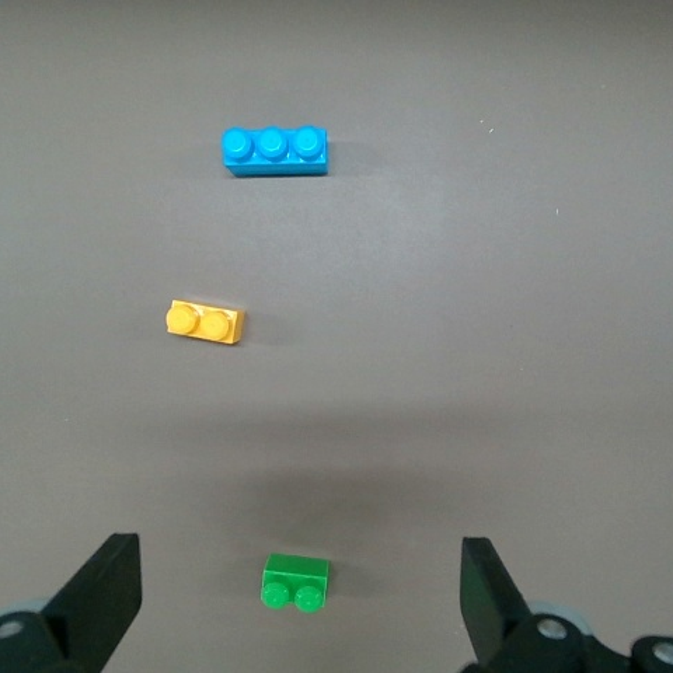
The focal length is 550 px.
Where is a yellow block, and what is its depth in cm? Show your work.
Position in the image: (213, 323)
Edges: (167, 316), (241, 328)
Apparent size = sqrt((241 - 167)^2 + (328 - 316)^2) = 75 px
Real size: about 6.7 cm
Distance = focal length * real size / apparent size = 550 * 6.7 / 75 = 49.1 cm
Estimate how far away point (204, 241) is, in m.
0.539
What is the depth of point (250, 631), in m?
0.571
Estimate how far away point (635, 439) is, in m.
0.548
